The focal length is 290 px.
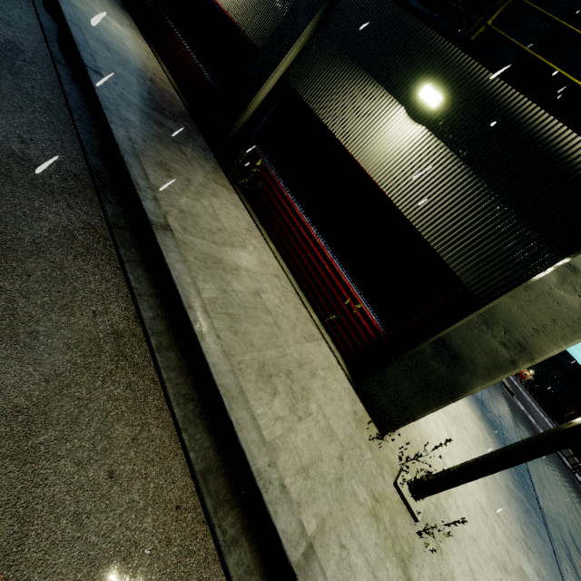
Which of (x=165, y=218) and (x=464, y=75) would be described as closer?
(x=165, y=218)

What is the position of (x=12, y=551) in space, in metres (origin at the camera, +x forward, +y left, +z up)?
(1.63, 1.56, -1.46)

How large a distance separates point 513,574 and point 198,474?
6.50 metres

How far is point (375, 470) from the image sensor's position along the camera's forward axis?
412 cm

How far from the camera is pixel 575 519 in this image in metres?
13.7

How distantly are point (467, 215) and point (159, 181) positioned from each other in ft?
16.9

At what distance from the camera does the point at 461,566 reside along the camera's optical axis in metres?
4.20

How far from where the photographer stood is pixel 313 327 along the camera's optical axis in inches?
218

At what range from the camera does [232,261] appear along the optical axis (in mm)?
4855

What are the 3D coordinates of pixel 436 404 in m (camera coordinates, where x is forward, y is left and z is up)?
(4.74, -2.38, -1.86)

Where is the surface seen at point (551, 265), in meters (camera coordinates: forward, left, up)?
(4.25, -3.81, 0.36)

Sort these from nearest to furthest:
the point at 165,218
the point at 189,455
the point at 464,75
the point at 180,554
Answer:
the point at 180,554 → the point at 189,455 → the point at 165,218 → the point at 464,75

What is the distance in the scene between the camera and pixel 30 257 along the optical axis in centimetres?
272

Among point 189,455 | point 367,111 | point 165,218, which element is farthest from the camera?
point 367,111

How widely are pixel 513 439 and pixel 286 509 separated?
51.4ft

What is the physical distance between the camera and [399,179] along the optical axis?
5.50 meters

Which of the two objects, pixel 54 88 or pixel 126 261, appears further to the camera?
pixel 54 88

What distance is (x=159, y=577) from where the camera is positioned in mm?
1997

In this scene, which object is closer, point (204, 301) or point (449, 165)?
point (204, 301)

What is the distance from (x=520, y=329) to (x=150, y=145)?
268 inches

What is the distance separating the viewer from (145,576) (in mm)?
1954

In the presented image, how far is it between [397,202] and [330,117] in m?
2.59

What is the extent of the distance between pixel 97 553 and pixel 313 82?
828 cm
